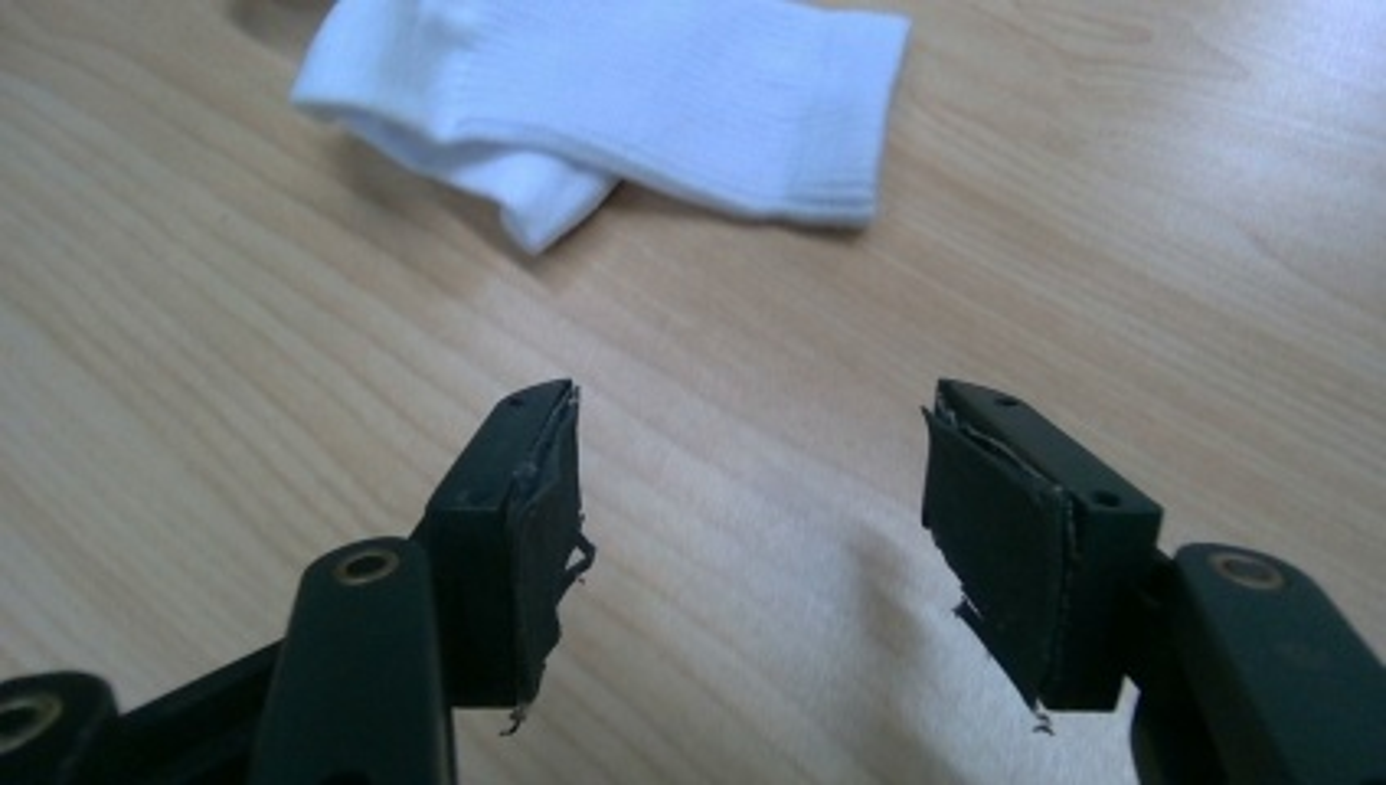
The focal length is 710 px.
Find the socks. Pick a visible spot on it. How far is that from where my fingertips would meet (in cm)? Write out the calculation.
Where the fingertips would meet: at (748, 433), depth: about 11.2 cm
Socks: at (655, 99), depth: about 18.2 cm
Ahead = object depth - fingertip depth = 18.2 - 11.2 = 7.0 cm
Right of the fingertips: about -1.8 cm
Down from the fingertips: about -8.1 cm
Total distance = sqrt(ahead^2 + right^2 + down^2) = sqrt(7.0^2 + (-1.8)^2 + (-8.1)^2) = 10.9 cm
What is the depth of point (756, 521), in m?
0.139
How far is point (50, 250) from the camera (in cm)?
18.9
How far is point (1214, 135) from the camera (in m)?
0.172
